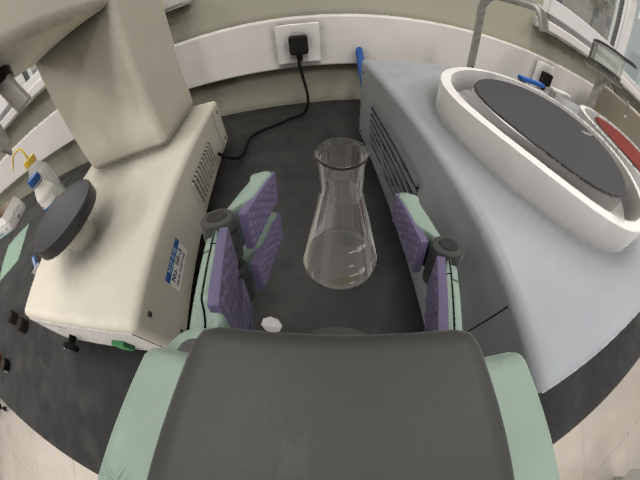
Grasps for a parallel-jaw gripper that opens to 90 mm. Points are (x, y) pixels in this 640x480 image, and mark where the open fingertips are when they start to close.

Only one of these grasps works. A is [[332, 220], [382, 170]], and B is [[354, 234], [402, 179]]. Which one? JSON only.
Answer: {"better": "A", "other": "slips"}

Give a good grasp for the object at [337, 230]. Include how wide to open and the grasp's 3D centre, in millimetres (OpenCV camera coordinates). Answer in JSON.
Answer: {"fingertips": [[302, 195], [380, 196]], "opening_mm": 59, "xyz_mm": [16, -33, 184]}

